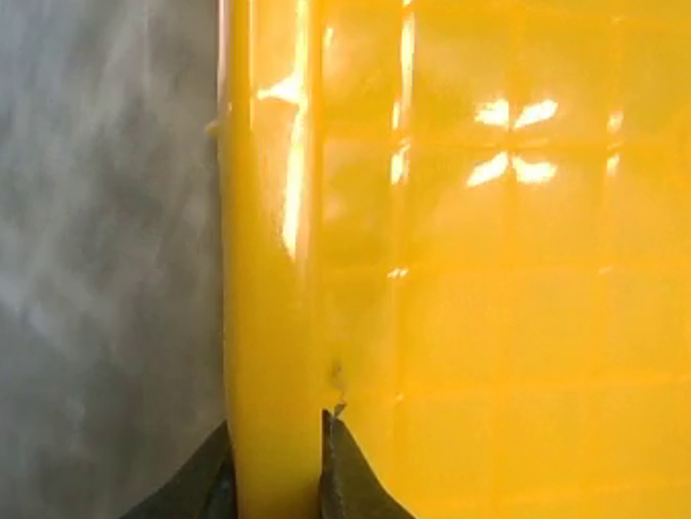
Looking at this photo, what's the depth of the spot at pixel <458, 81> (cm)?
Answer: From the lens, the spot at pixel <458, 81> is about 18.5 cm away.
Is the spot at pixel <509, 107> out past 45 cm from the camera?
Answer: no
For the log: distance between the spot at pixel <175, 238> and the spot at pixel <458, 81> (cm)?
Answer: The distance from the spot at pixel <175, 238> to the spot at pixel <458, 81> is 7.3 cm.
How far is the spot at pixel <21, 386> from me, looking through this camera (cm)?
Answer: The estimated depth of the spot at pixel <21, 386> from the camera is 15.6 cm.
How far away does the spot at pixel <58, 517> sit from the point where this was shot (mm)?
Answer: From the lens, the spot at pixel <58, 517> is about 160 mm away.
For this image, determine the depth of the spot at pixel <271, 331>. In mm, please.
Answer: The spot at pixel <271, 331> sits 113 mm from the camera.
